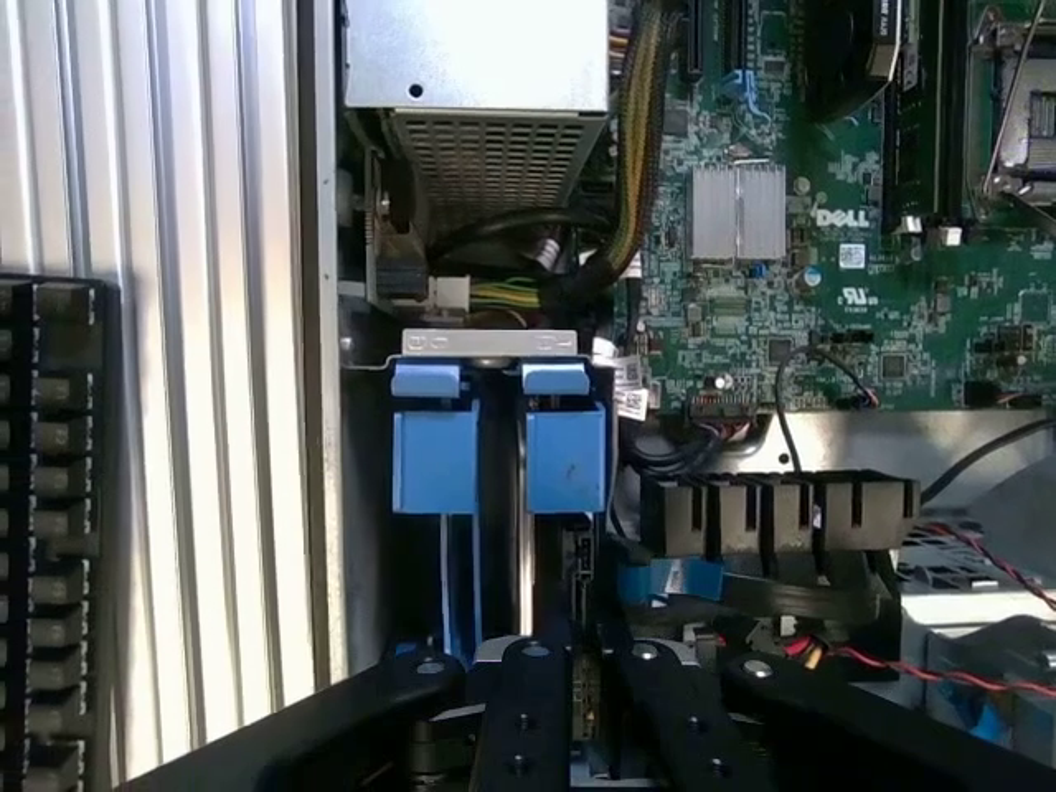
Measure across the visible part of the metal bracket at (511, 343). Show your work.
Real span ≈ 4.5 cm
Opposite edges: (401, 343), (576, 343)
Span in pixels = 576 - 401 = 175 px
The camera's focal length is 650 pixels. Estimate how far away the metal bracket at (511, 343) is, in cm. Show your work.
Distance = focal length · real span / span in pixels = 650 · 4.5 / 175 = 16.7 cm
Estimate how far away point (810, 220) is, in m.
0.310
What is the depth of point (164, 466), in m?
0.320
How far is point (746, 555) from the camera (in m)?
0.239
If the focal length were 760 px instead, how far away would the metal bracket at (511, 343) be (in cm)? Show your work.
Distance = focal length · real span / span in pixels = 760 · 4.5 / 175 = 19.5 cm
